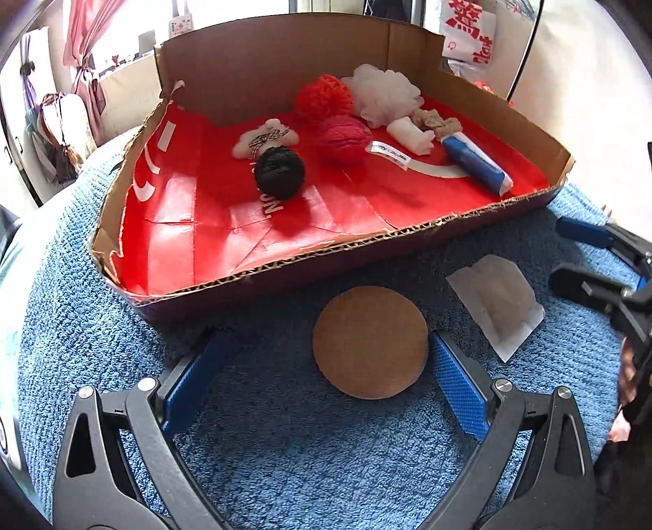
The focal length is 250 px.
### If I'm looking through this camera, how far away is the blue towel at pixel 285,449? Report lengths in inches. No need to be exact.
About 3 inches.

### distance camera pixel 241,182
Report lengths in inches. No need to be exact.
The depth is 7 inches.

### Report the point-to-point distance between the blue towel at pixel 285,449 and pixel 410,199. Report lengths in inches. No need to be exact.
Close to 7 inches.

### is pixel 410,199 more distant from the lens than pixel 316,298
Yes

